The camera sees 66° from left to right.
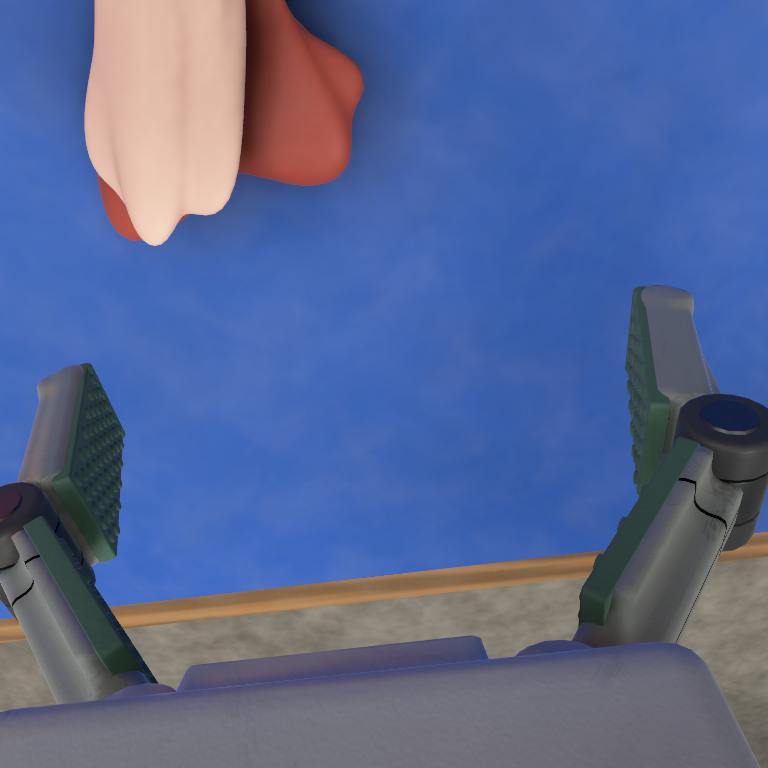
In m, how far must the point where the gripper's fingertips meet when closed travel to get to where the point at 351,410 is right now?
0.20

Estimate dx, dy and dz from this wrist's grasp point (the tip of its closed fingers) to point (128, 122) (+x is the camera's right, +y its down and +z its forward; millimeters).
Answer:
(-88, -90, 58)

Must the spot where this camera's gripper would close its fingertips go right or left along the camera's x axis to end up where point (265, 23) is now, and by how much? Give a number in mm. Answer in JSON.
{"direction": "left", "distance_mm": 39}

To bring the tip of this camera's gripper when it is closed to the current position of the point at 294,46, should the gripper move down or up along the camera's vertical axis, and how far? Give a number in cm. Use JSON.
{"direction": "up", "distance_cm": 12.2}

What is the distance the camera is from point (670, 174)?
28.6 cm

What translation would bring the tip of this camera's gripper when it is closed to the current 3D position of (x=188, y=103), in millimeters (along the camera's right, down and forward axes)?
(-65, -96, 56)

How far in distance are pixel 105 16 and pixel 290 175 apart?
0.08 metres

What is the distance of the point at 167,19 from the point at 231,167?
5.1 cm

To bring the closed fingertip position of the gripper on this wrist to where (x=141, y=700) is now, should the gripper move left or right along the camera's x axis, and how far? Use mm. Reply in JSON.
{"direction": "left", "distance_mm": 19}

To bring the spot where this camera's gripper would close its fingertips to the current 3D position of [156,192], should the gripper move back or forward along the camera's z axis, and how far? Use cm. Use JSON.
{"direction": "forward", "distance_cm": 6.6}

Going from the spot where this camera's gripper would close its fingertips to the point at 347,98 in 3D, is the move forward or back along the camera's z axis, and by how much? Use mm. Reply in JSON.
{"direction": "forward", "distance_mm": 74}

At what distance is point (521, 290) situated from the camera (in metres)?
0.32

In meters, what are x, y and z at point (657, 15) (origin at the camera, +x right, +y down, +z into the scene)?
(0.115, -0.155, 0.249)

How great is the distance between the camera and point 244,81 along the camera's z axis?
21.6 cm

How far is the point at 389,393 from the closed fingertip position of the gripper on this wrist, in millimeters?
196

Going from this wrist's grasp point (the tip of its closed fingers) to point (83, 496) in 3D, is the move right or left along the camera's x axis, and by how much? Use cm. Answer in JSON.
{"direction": "left", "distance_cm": 5.5}

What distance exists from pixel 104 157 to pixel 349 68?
0.337ft

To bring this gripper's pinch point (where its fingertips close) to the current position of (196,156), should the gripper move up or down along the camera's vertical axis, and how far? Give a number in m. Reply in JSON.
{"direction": "up", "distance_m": 0.080}

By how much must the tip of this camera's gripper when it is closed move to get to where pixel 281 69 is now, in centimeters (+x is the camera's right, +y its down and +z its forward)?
(-3.4, -11.5, 6.8)

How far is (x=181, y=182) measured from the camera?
0.736ft
